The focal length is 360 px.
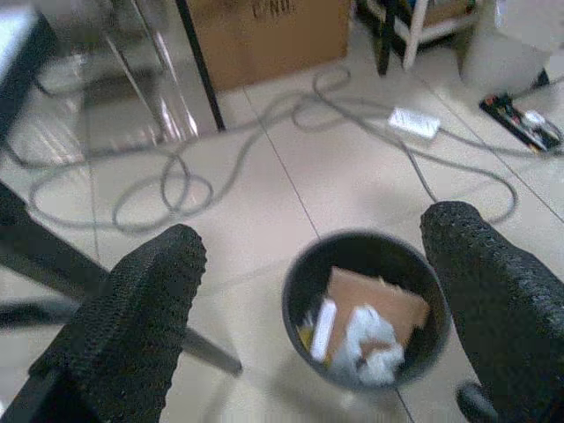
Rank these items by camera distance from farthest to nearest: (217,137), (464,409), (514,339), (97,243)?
1. (217,137)
2. (97,243)
3. (464,409)
4. (514,339)

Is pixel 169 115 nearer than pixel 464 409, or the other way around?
pixel 464 409

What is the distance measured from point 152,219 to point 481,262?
37.56 inches

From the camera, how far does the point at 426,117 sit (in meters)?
1.025

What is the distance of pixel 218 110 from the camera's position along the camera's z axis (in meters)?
1.048

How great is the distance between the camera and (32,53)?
178 millimetres

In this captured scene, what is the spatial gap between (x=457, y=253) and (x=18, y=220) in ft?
0.764

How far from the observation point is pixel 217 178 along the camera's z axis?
100.5 centimetres

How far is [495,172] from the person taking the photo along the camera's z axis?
3.106 feet

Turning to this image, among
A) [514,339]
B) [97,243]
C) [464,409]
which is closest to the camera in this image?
[514,339]

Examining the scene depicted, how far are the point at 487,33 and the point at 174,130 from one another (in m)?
0.944

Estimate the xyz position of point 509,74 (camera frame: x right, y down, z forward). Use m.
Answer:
(0.642, -0.392, 1.016)

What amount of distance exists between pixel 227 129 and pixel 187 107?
0.185 meters

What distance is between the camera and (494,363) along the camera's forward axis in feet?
0.221

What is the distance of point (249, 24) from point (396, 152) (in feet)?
1.863

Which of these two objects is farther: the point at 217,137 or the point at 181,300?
the point at 217,137

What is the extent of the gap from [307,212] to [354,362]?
423 mm

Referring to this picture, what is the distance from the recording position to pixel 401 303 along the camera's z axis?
61.1 centimetres

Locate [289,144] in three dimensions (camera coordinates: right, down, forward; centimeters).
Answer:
(1.2, -19.6, 105.4)

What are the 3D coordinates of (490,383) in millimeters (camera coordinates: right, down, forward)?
(40, 33, 69)

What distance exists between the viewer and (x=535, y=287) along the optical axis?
0.060m

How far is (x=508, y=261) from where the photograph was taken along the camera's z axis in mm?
68
